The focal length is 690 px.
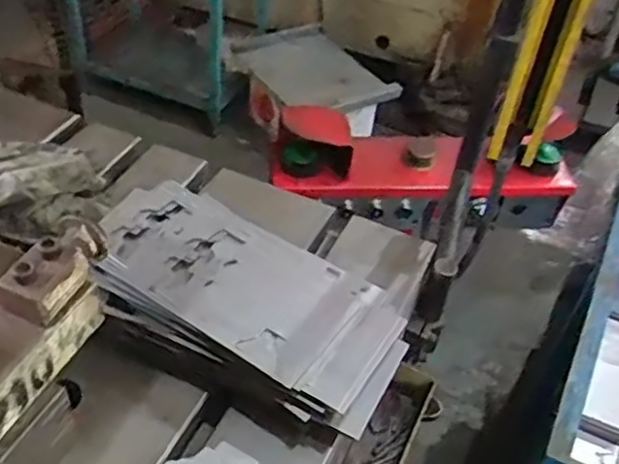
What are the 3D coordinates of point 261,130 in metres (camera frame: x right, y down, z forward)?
(-0.199, -0.419, 2.887)

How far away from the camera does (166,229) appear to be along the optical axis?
2.330 ft

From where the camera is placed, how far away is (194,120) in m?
2.869

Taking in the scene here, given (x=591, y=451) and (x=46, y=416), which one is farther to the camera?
(x=591, y=451)

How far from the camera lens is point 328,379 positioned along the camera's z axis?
602mm

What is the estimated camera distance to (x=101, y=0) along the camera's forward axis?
2.696 metres

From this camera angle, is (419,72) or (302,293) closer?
(302,293)

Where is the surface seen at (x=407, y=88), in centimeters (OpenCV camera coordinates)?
(39.9, -58.3, 288.0)

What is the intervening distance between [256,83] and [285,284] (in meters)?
2.161

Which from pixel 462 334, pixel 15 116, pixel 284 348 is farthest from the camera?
pixel 462 334

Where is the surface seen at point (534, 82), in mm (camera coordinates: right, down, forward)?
(231, -152, 729)

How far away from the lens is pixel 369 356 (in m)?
0.629

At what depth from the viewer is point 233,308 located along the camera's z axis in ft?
2.082

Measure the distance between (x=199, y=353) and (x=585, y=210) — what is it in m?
1.158

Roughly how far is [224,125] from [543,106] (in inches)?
87.18

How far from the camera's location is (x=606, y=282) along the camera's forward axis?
51.16 inches

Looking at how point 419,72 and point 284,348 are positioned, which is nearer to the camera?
point 284,348

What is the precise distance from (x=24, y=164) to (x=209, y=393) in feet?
1.131

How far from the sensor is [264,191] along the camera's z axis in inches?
34.36

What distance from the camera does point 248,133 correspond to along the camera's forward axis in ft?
9.558

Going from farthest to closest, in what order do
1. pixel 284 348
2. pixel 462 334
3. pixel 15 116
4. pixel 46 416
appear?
pixel 462 334 → pixel 15 116 → pixel 284 348 → pixel 46 416

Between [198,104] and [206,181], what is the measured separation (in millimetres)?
1892

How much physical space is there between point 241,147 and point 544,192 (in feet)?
5.837
